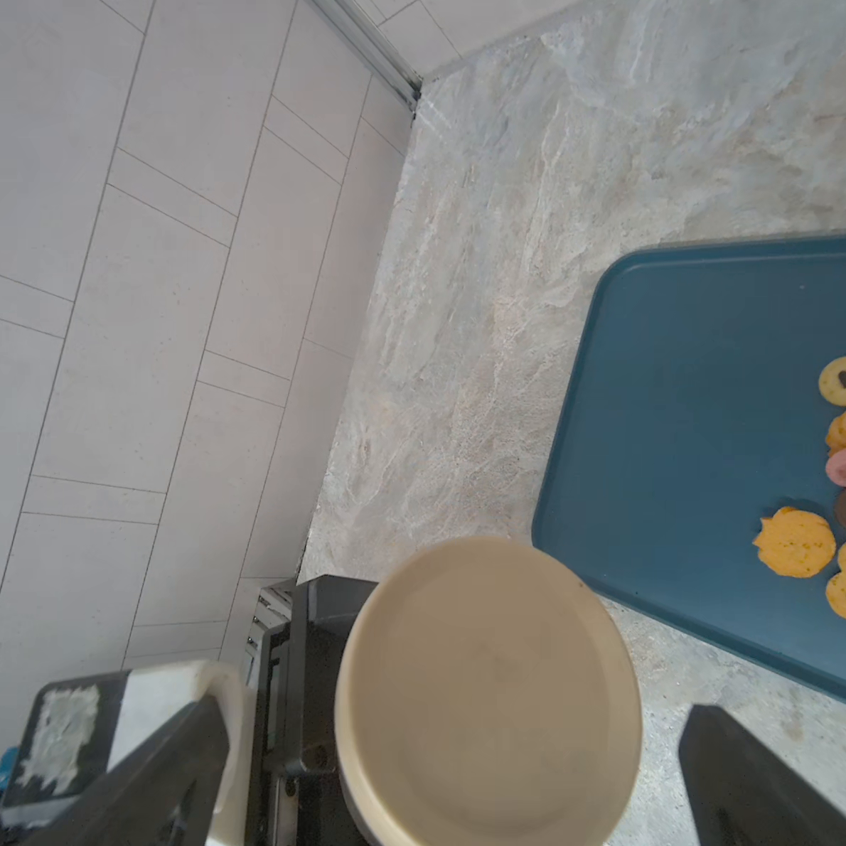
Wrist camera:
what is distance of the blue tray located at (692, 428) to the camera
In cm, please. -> 37.3
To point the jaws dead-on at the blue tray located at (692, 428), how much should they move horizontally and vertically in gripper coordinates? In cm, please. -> right 18.6 and down 6.3
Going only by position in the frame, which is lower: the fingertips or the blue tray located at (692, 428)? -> The fingertips.
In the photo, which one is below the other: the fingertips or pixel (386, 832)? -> Pixel (386, 832).
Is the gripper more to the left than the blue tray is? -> Yes.
